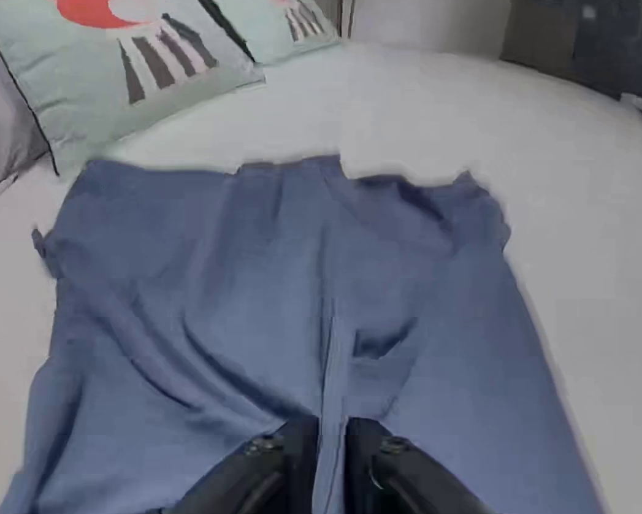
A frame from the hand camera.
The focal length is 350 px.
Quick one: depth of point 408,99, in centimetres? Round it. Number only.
54
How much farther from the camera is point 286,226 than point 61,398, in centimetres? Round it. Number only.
9
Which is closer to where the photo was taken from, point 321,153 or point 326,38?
point 321,153
